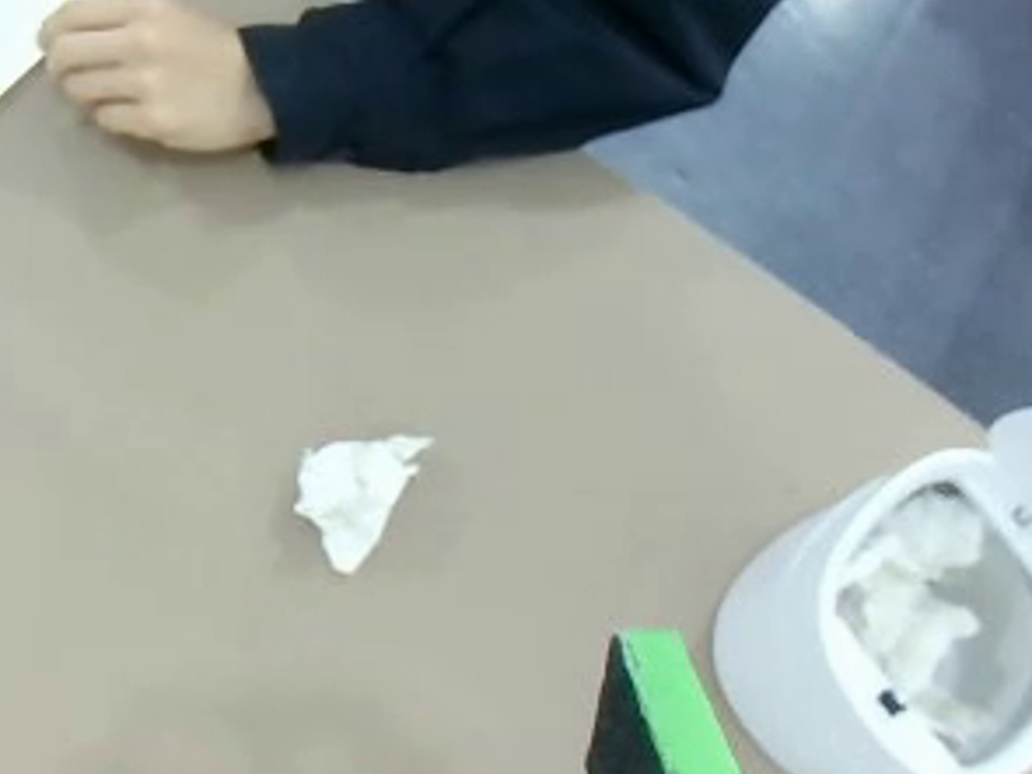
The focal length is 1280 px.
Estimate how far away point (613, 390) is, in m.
0.641
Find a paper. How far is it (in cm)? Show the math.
Position in the image: (355, 485)
Edge pixels: (306, 460), (394, 510)
Apparent span = √((394 - 306)² + (510 - 460)²) = 101 px
Physical span ≈ 4.9 cm
Distance from the camera = focal length × physical span / apparent span = 1280 × 4.9 / 101 = 62.1 cm
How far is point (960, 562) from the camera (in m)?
0.528
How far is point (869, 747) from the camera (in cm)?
48.2
